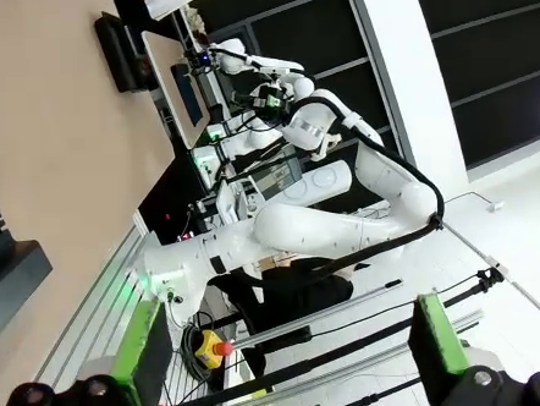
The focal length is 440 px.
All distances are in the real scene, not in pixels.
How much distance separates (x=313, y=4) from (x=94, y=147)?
15.936 ft

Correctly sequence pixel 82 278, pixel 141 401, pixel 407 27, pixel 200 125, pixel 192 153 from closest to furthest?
pixel 141 401 → pixel 82 278 → pixel 192 153 → pixel 200 125 → pixel 407 27

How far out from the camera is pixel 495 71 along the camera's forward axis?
5.156m

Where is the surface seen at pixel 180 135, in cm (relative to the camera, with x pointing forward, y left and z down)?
(197.2, 41.0, -30.5)

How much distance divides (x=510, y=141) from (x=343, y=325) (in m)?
3.646

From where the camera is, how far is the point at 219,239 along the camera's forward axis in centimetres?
104.2

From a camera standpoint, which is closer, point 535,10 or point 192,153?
point 192,153

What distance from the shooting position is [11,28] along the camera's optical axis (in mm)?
480

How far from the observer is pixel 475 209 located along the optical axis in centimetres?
483.2

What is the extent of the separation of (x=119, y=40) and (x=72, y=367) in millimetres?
711

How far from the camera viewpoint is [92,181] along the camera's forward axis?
0.607 meters

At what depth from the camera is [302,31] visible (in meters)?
5.000

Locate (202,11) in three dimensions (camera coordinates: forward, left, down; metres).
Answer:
(4.860, 0.822, -2.244)

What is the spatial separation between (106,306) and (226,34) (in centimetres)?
469.6

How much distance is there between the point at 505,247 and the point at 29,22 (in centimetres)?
435.0

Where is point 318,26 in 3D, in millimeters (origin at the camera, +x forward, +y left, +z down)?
(4982, -563, -2106)

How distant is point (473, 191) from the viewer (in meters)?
5.226

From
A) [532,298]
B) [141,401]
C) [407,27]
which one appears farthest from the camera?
[407,27]

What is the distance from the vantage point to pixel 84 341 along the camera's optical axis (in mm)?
684

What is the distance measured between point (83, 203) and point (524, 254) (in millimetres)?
4108

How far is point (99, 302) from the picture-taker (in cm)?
78.6

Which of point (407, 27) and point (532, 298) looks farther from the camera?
point (407, 27)

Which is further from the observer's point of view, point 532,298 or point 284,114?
point 532,298
